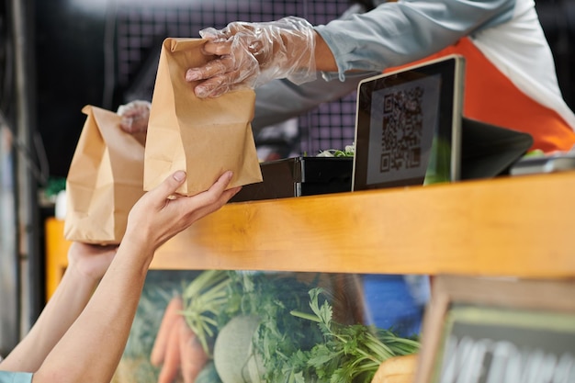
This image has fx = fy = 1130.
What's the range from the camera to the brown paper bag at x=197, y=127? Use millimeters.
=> 1657
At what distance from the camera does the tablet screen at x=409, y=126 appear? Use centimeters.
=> 160.7
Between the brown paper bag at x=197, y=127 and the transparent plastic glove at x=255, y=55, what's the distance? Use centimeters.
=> 18.8
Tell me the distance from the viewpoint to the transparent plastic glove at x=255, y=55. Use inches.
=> 69.9
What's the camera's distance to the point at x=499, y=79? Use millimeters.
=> 2335
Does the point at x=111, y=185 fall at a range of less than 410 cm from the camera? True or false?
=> True
